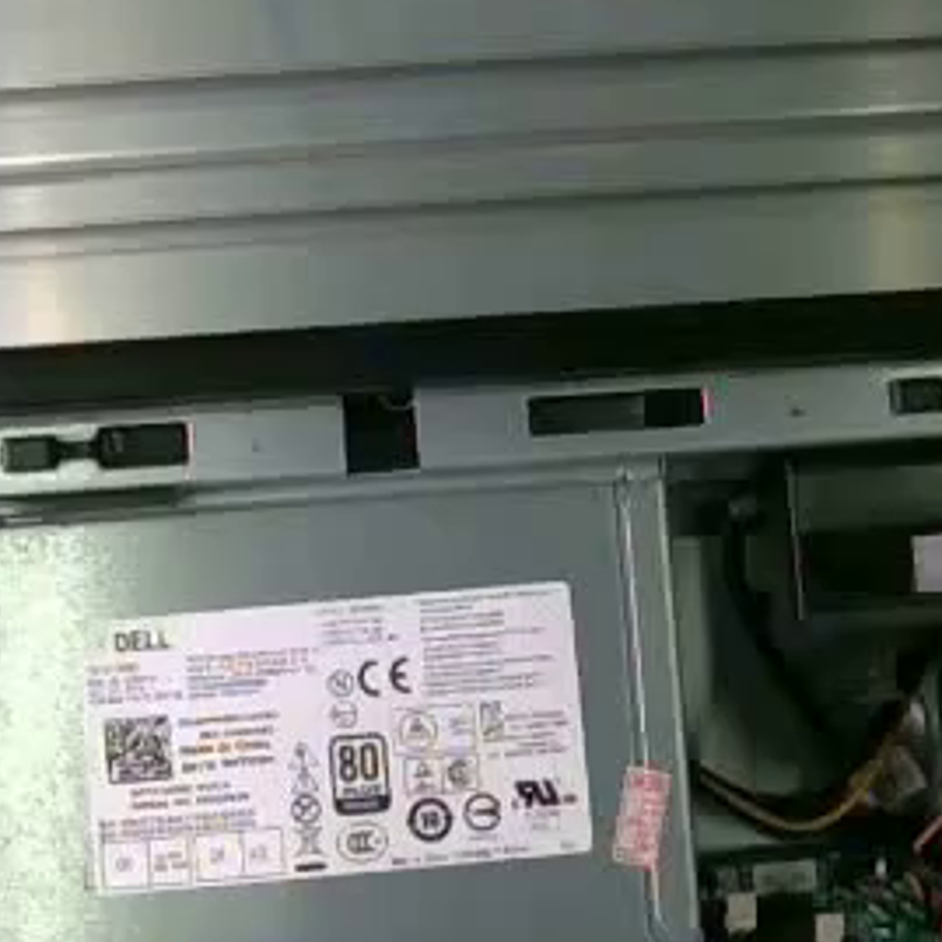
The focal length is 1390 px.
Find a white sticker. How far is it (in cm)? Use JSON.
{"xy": [400, 730], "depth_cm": 21.6}
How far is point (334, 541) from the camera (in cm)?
21.7
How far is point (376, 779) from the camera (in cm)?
21.6
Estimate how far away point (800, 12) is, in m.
0.39
